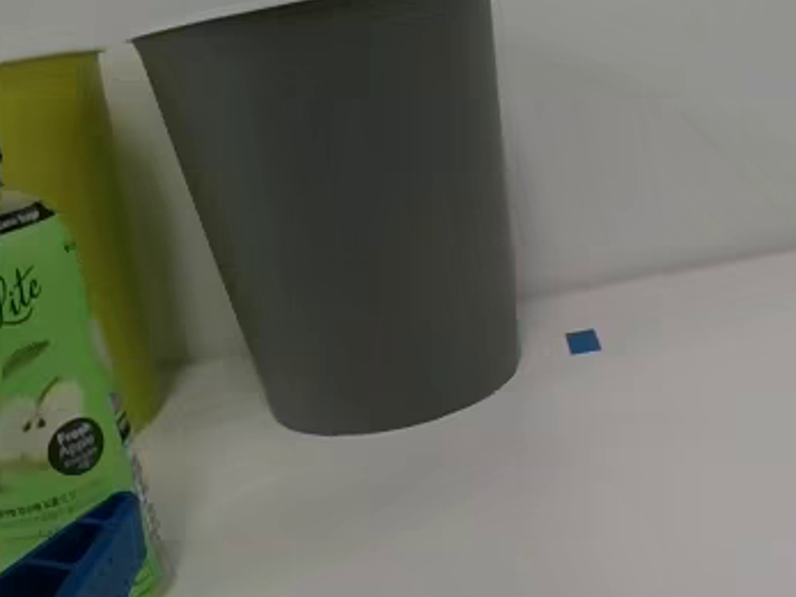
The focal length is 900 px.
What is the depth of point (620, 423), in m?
0.451
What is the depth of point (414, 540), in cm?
38.1
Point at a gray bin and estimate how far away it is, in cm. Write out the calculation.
Pixel: (354, 196)
Endpoints: (310, 2), (386, 427)
Apparent span = √((386 − 310)² + (427 − 2)²) = 432 px
Physical span ≈ 22.5 cm
Distance from the camera = focal length × physical span / apparent span = 900 × 22.5 / 432 = 46.9 cm
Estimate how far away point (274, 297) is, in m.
0.475
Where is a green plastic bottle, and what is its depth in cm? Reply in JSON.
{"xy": [30, 412], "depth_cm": 32.4}
